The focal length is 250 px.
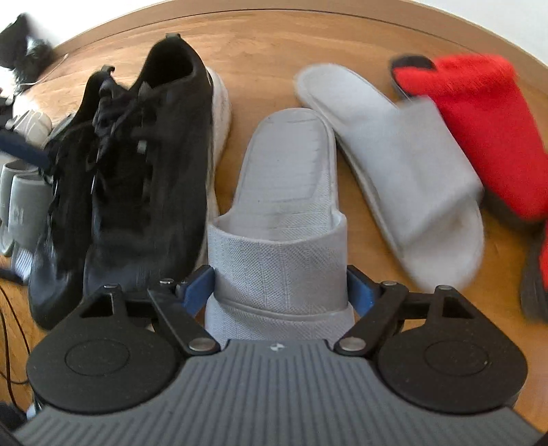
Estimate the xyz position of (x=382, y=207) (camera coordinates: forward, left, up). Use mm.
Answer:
(167, -71, 10)

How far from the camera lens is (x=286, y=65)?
0.223 m

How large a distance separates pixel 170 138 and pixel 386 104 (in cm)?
17.6

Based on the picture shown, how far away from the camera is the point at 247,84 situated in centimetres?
21.5

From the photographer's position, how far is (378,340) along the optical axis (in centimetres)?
6.2

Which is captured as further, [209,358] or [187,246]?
[187,246]

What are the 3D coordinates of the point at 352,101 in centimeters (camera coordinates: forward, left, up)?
(19.6, -6.3, 10.3)

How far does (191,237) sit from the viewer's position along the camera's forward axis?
0.515 feet

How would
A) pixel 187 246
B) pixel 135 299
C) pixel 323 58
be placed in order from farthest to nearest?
pixel 323 58 > pixel 187 246 > pixel 135 299

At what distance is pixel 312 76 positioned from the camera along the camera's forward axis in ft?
0.694

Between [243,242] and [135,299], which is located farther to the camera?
[243,242]

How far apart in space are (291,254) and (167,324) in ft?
0.194

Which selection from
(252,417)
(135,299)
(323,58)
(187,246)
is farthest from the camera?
(323,58)

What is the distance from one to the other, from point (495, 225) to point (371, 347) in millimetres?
193

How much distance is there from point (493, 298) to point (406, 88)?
0.196m

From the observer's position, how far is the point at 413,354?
0.170 feet

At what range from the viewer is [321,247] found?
0.365 ft

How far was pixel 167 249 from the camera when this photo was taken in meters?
0.153

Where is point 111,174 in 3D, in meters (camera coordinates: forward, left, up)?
(0.164, 0.127, 0.037)

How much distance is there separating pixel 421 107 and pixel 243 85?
0.160 m

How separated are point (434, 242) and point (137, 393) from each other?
0.588 feet

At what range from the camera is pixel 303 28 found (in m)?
0.255
